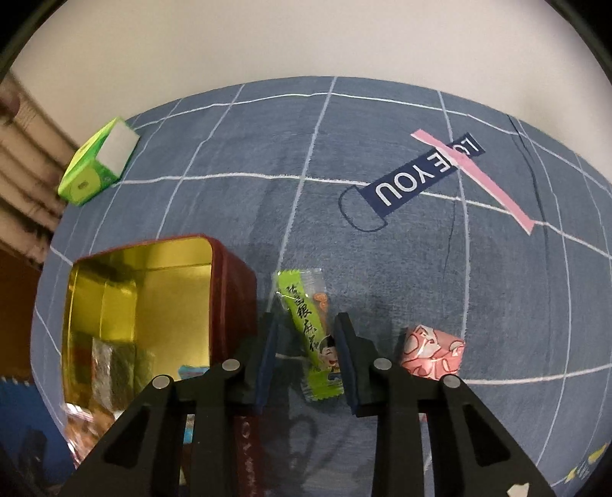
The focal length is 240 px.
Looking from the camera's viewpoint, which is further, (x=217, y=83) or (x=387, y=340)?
(x=217, y=83)

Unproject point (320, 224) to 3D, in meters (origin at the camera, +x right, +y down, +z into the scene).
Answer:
(0.010, -0.024, 0.157)

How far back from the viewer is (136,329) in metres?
0.155

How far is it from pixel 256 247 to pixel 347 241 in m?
0.061

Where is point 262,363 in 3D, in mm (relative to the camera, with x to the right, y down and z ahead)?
(-15, 37, 78)

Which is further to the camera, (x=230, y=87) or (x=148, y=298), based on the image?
(x=230, y=87)

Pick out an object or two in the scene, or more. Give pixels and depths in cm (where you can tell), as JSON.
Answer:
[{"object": "tissue pack", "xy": [98, 164]}, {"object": "green snack packet", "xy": [310, 329], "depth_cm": 11.2}, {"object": "pink wrapped snack", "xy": [432, 354], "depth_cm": 9.8}, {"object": "tin", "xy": [153, 245], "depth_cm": 11.9}]

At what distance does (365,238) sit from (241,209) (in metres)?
0.094

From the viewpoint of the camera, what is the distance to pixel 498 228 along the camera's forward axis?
5.17 inches

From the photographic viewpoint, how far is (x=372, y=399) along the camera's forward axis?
6.2 cm

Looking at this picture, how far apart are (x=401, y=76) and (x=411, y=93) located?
3.1 centimetres

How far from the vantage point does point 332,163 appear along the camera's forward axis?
0.567 ft

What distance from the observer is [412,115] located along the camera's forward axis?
0.180 m

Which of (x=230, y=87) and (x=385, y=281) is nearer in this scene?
(x=385, y=281)

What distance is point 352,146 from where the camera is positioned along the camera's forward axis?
176 mm

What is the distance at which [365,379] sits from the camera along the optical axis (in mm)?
70

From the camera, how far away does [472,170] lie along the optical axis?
15.0 centimetres

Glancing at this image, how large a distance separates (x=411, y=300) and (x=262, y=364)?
0.316ft
